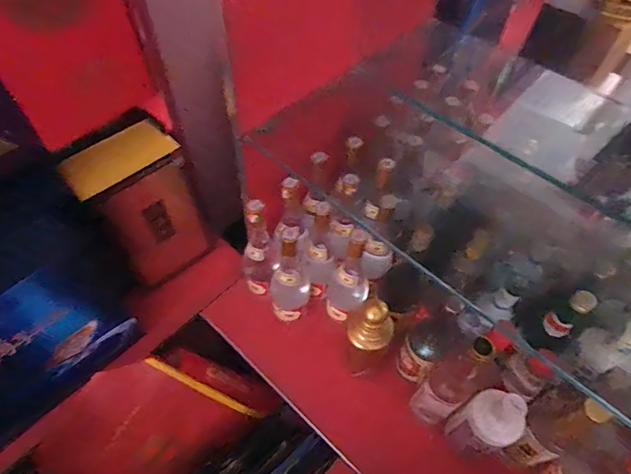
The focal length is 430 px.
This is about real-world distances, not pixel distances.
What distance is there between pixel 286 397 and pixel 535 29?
1336mm

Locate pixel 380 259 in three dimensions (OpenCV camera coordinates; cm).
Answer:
(12.0, 4.1, 78.6)

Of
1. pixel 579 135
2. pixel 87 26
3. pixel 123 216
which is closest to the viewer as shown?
pixel 87 26

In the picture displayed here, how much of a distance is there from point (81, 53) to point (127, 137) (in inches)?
8.35

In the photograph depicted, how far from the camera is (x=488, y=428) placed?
1.955 feet

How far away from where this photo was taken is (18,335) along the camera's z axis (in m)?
0.600

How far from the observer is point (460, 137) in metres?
0.847

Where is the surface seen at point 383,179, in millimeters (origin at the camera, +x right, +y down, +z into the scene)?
(121, -102, 757)

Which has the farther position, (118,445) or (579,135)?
(579,135)

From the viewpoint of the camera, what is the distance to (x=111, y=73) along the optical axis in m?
0.583

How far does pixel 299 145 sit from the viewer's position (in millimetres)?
737

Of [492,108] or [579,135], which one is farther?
[492,108]

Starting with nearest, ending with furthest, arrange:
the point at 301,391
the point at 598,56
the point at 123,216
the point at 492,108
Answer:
the point at 123,216 < the point at 301,391 < the point at 598,56 < the point at 492,108

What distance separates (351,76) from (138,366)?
25.31 inches

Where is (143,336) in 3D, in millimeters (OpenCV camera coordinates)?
(-336, 196, 836)

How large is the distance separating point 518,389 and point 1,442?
2.820ft

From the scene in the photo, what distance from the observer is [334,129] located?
0.783 metres

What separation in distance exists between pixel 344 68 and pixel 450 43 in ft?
2.835

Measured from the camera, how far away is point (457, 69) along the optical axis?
1446mm

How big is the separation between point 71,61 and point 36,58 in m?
0.059

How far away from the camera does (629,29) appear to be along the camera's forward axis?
1291 mm

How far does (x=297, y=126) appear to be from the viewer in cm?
71.3

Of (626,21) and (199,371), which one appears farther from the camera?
(626,21)
